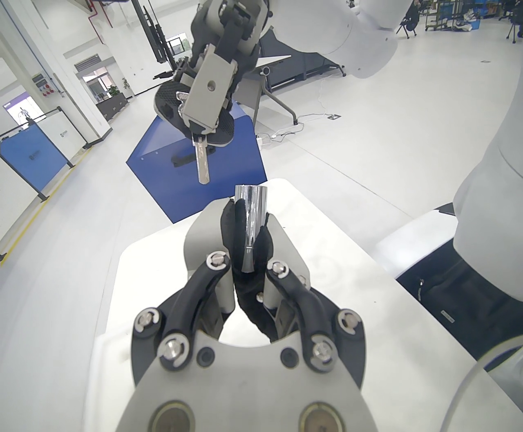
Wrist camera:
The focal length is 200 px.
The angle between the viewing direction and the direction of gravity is 49°.
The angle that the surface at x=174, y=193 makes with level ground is 87°.
